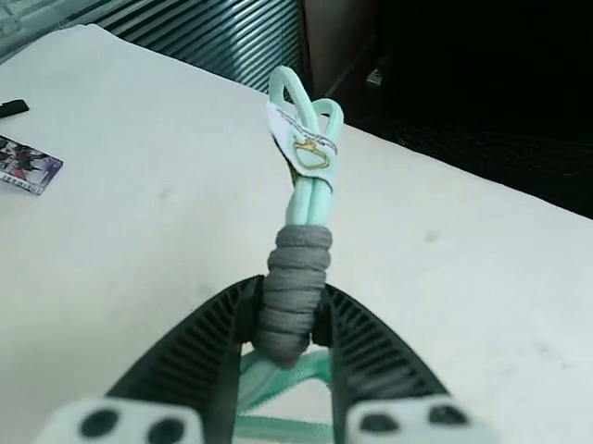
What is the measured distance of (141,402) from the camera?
0.080 m

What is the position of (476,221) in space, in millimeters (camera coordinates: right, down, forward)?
(166, -1, 403)

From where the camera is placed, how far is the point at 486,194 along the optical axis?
0.419 meters

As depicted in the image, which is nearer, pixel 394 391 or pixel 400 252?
pixel 394 391

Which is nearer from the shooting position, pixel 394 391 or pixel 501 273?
pixel 394 391

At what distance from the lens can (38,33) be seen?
1.934ft

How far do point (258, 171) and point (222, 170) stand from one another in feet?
0.124

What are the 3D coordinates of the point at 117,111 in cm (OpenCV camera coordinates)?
(-21.7, -12.9, 48.6)

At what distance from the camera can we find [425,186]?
42.5 cm

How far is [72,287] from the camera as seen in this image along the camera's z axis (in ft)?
1.174

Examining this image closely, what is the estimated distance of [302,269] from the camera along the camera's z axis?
13.2 cm

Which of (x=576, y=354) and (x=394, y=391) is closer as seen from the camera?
(x=394, y=391)

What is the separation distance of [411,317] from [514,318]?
86mm

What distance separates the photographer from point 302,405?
1.009ft

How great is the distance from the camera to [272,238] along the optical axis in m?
0.391

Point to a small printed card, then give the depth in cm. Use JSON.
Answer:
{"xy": [22, 166], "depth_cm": 42.0}

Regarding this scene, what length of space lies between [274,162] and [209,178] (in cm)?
7.0
